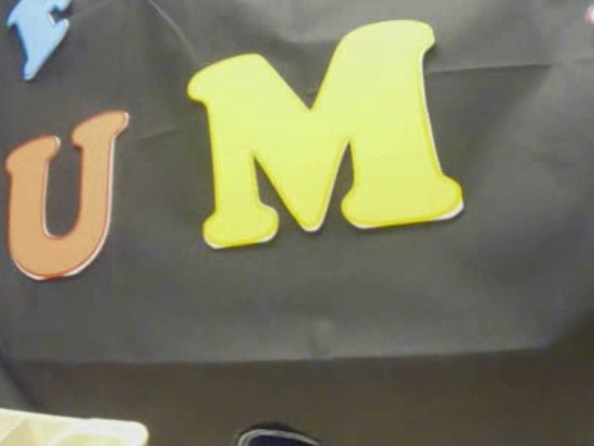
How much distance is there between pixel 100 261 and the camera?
2.376 ft

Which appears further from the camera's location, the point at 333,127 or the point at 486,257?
the point at 333,127

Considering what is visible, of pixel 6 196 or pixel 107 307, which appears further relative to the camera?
pixel 6 196

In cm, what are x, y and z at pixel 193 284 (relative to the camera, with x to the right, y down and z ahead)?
(-14.5, 9.3, 65.9)

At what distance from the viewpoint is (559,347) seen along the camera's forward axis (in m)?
0.473

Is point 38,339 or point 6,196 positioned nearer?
point 38,339

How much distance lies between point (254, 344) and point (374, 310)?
0.168 m

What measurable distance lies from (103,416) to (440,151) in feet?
2.223

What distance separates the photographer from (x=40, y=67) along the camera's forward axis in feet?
2.813

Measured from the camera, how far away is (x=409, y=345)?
1.755 feet

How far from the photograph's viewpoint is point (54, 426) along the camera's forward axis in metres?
0.400

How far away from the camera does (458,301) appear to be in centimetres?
52.2

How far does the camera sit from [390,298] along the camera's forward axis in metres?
0.555

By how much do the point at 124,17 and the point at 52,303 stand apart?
0.587 metres

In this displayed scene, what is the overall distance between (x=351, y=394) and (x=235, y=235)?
27.8cm

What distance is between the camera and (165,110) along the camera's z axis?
72.2 cm

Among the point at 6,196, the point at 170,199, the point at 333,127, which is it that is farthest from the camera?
the point at 6,196

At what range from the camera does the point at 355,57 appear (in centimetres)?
60.8

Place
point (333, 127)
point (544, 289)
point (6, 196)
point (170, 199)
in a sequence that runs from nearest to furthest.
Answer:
point (544, 289), point (333, 127), point (170, 199), point (6, 196)

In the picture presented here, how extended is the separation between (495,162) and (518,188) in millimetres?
43

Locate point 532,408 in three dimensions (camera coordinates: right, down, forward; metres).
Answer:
(0.276, 0.241, 0.485)

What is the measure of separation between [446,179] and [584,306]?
22.8cm

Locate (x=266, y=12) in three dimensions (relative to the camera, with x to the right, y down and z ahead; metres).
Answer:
(-0.055, -0.363, 0.674)
